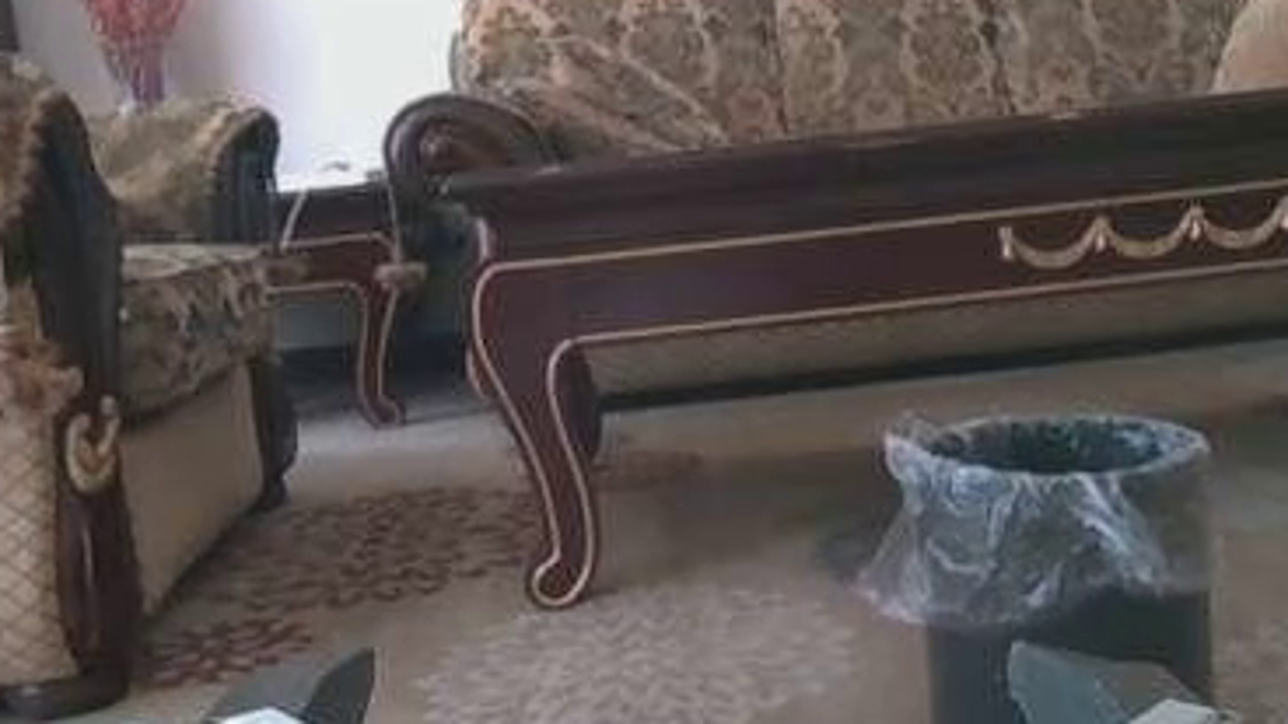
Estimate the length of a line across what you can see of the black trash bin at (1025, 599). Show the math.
True size ≈ 24.2 cm
Edge pixels: (877, 603), (1209, 595)
Apparent size = √((1209 - 877)² + (603 - 595)²) = 332 px
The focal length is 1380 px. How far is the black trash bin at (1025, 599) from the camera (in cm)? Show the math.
Depth = focal length × true size / apparent size = 1380 × 24.2 / 332 = 100.6 cm
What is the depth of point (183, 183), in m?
2.04
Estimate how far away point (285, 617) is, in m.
1.68
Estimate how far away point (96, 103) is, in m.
3.43
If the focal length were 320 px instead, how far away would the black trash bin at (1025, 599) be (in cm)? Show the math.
Depth = focal length × true size / apparent size = 320 × 24.2 / 332 = 23.3 cm
